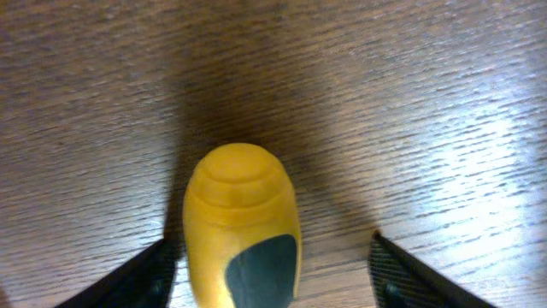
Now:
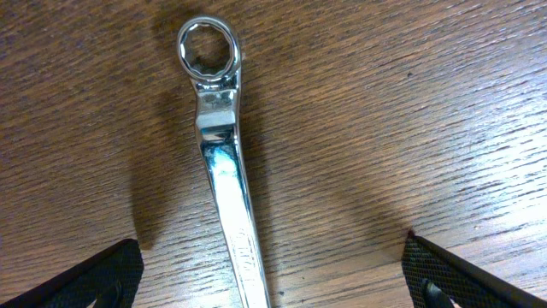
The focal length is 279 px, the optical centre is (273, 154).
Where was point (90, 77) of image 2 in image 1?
out of view
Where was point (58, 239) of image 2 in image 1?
out of view
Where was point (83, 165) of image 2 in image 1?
out of view
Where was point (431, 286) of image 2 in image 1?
on the gripper
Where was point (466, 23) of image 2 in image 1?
[102, 104]
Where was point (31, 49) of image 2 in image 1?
out of view
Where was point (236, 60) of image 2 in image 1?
out of view
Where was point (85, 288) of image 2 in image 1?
on the gripper
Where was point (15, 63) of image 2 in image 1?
out of view
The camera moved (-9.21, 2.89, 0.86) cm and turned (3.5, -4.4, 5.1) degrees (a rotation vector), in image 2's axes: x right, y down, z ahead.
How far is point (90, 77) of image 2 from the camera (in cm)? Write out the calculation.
Same point in image 1: out of view, so can't triangulate
Depth by eye ≈ 8.1 cm
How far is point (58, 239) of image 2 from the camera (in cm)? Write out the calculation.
Same point in image 1: out of view, so can't triangulate
Depth by eye ≈ 10.5 cm
